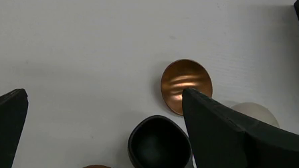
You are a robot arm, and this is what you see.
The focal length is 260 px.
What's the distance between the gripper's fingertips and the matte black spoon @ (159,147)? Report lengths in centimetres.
Approximately 8.4 cm
